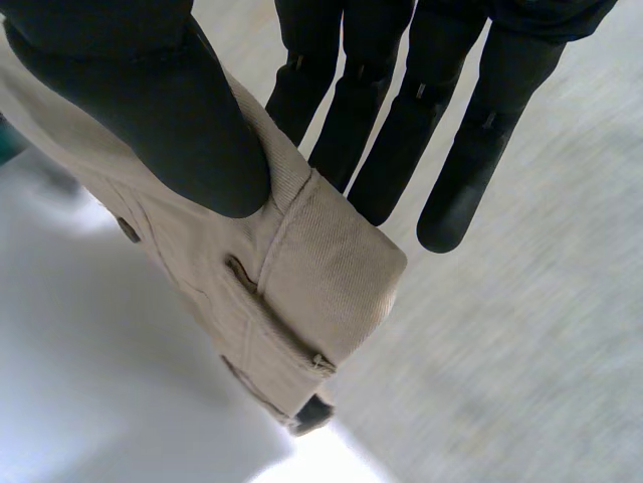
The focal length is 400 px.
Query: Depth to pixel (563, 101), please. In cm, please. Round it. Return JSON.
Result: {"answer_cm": 55}
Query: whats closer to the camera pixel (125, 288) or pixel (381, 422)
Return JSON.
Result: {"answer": "pixel (125, 288)"}
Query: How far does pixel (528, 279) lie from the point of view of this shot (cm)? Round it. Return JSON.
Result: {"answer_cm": 54}
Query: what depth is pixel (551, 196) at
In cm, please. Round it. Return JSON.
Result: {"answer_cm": 55}
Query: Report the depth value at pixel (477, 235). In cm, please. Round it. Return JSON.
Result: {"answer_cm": 56}
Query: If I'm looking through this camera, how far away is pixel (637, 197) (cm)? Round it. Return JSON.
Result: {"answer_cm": 52}
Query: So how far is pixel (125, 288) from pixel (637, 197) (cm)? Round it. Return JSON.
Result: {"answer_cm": 66}
